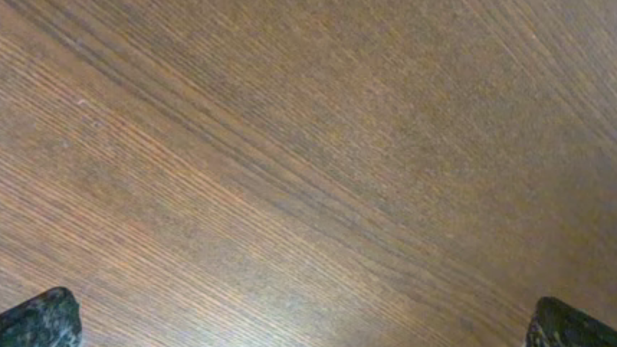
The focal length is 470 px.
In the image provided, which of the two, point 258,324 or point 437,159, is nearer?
point 258,324

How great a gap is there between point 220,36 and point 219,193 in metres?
0.08

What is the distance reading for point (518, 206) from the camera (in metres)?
0.33

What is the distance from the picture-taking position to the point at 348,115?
0.906 feet

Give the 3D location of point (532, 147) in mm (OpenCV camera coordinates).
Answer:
(159, -18, 326)

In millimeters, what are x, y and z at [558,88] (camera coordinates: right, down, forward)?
(178, -60, 325)

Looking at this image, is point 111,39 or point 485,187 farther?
point 485,187

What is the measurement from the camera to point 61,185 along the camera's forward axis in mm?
231

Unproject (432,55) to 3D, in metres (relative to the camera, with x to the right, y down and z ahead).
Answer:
(0.077, -0.074, 0.288)

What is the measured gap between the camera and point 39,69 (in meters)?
0.22

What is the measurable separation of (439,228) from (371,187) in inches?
2.34

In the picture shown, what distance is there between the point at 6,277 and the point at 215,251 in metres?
0.10

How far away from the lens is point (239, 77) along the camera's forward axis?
0.823 feet

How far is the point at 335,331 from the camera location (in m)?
0.30

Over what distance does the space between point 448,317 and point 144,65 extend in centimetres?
25.3

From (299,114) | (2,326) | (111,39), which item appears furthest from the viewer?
(299,114)

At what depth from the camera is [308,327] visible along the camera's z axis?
290 millimetres

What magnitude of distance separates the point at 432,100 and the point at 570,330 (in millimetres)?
225

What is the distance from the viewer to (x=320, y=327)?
29.3cm

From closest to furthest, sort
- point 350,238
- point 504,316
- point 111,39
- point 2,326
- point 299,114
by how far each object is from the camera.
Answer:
1. point 2,326
2. point 111,39
3. point 299,114
4. point 350,238
5. point 504,316

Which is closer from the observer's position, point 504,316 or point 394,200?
point 394,200

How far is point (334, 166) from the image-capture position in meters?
0.28

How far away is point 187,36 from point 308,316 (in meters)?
0.18
